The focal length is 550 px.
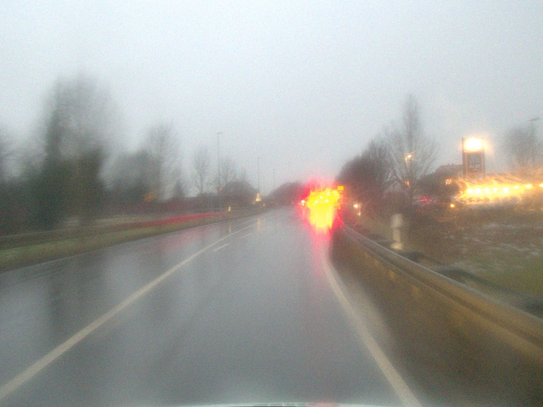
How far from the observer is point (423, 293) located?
8982mm

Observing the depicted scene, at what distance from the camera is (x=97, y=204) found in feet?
86.7

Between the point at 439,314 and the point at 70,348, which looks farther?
the point at 439,314

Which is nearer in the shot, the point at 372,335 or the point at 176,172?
the point at 372,335

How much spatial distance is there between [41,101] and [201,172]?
30623 mm

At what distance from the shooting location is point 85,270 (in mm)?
26014

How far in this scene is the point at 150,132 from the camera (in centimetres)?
4177

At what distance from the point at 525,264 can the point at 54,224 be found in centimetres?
5466

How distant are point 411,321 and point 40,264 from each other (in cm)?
1068

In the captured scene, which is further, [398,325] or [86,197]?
[86,197]

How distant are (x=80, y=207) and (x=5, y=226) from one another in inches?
1457

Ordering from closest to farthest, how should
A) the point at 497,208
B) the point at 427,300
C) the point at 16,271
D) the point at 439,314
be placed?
the point at 439,314, the point at 427,300, the point at 16,271, the point at 497,208

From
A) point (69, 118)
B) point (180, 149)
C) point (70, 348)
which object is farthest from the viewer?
point (180, 149)

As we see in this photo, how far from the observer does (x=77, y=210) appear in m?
26.2

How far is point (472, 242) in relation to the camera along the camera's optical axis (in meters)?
23.0

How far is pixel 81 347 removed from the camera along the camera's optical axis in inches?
231

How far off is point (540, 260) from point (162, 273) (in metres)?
12.7

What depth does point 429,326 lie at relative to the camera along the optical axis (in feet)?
22.9

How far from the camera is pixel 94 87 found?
2548 centimetres

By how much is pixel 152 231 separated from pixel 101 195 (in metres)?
3.57

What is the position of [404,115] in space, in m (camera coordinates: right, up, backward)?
(6.02, 3.80, -24.89)

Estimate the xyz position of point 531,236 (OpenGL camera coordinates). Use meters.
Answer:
(11.83, -1.41, -25.00)

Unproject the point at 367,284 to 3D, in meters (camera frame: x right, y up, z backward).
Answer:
(1.80, -1.44, -10.27)
